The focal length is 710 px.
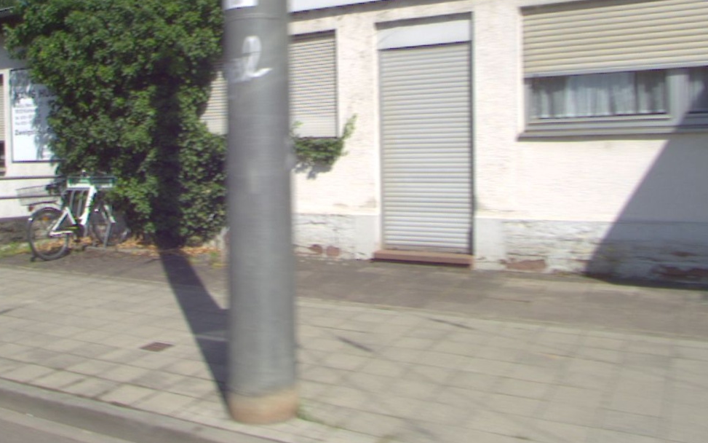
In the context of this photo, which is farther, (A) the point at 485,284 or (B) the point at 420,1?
(B) the point at 420,1

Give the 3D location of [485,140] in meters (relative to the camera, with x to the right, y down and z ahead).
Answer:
(1.43, -0.87, 8.08)

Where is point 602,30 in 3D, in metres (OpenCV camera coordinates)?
(2.50, -1.87, 7.53)

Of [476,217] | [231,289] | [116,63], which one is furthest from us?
[116,63]

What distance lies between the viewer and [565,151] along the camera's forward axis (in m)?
7.76

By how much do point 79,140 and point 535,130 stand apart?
6082mm

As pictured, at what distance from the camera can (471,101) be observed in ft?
26.7

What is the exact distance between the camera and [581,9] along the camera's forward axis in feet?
24.9

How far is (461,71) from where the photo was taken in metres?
8.12

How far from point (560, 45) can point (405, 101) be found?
69.6 inches

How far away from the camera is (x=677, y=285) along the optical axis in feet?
24.2

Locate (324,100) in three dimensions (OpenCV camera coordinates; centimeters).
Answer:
(-37, -144, 884)

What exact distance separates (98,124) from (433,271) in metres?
5.12

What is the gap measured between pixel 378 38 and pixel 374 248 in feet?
7.90

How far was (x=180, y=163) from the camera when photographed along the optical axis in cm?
401

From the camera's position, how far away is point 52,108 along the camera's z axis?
402 inches

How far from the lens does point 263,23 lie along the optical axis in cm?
909

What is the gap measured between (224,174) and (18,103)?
434 cm

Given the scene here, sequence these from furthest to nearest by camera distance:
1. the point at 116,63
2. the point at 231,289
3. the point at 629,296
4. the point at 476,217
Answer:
the point at 116,63 > the point at 476,217 > the point at 231,289 > the point at 629,296

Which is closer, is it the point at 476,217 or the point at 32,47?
the point at 476,217

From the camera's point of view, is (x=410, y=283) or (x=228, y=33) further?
(x=228, y=33)

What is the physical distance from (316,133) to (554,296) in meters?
3.45

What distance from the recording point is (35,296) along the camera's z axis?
7094 mm
